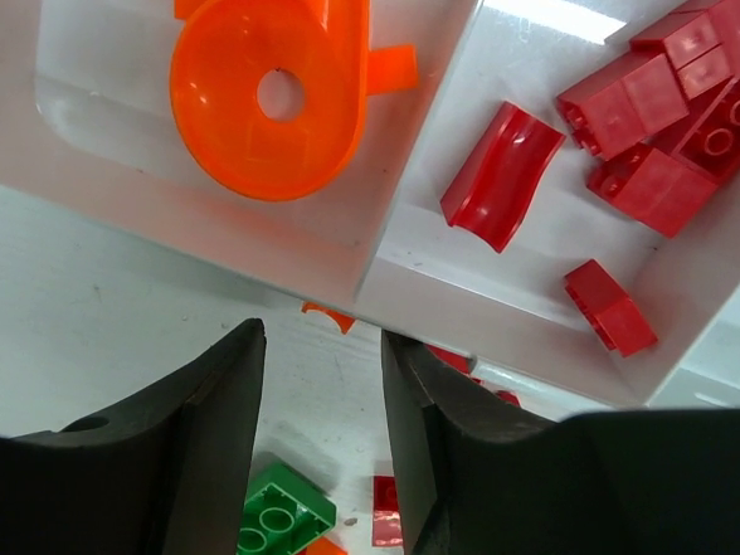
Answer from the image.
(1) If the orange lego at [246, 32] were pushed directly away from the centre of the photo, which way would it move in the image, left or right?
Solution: left
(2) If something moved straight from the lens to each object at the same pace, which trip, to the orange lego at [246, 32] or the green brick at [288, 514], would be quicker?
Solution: the orange lego
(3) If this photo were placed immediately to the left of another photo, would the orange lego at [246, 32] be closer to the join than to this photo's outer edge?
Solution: no
